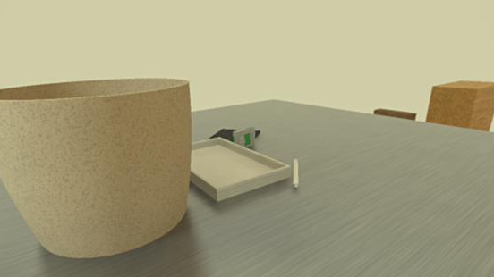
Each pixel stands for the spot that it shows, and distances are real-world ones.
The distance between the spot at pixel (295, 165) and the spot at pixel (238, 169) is 0.089 meters.
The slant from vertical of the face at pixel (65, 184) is 6°.
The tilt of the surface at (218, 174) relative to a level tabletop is 0°.
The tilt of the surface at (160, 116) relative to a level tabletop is 88°.
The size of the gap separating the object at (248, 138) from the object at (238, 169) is 0.006 meters.
